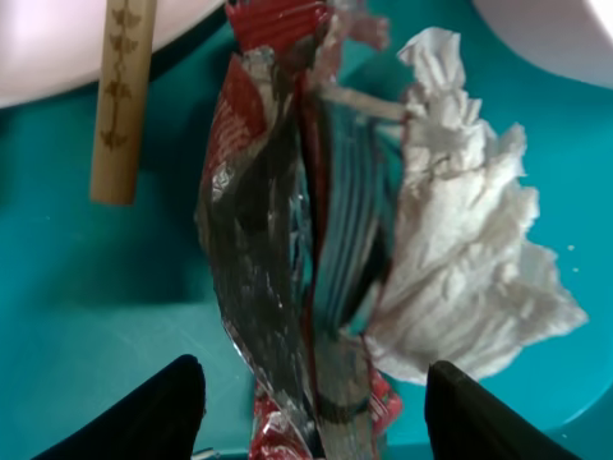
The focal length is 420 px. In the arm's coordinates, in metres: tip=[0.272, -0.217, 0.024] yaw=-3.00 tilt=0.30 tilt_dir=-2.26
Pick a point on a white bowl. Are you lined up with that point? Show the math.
White bowl: pixel (22, 45)
Spot straight below the gripper: (312, 378)
Error right in the picture ~ -0.059 m
Error up in the picture ~ 0.072 m
Picture right, in the arm's axes = (cos(yaw), sin(yaw)) = (cos(-3.00), sin(-3.00)) = (-0.990, -0.141)
Picture up, in the arm's axes = (-sin(yaw), cos(yaw)) = (0.141, -0.990)
Move = error right * picture right + error up * picture up = -0.059 * (-0.990, -0.141) + 0.072 * (0.141, -0.990) = (0.069, -0.063) m
Target = tip + move = (0.272, -0.217) + (0.069, -0.063) = (0.341, -0.280) m
Distance to move = sqrt(0.069**2 + (-0.063)**2) = 0.093 m
Lined up (within 0.02 m)? 0.093 >= 0.02, so no
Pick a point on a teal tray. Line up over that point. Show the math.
Teal tray: pixel (61, 300)
Spot straight below the gripper: (312, 378)
Error right in the picture ~ -0.062 m
Error up in the picture ~ 0.011 m
Picture right, in the arm's axes = (cos(yaw), sin(yaw)) = (cos(-3.00), sin(-3.00)) = (-0.990, -0.141)
Picture up, in the arm's axes = (-sin(yaw), cos(yaw)) = (0.141, -0.990)
Move = error right * picture right + error up * picture up = -0.062 * (-0.990, -0.141) + 0.011 * (0.141, -0.990) = (0.063, -0.002) m
Target = tip + move = (0.272, -0.217) + (0.063, -0.002) = (0.335, -0.219) m
Distance to move = sqrt(0.063**2 + (-0.002)**2) = 0.063 m
Lined up before moving (within 0.02 m)? 0.063 >= 0.02, so no
